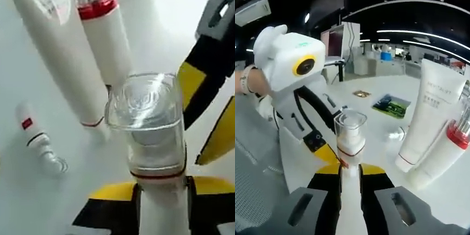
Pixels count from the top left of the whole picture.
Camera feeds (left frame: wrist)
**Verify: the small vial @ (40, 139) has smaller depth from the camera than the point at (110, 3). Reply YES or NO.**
NO.

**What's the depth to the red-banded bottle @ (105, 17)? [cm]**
15.6

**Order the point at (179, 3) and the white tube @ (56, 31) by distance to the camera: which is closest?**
white tube @ (56, 31)

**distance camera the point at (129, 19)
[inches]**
17.2

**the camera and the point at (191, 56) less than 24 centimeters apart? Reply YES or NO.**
YES.

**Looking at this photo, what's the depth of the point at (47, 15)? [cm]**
11.4

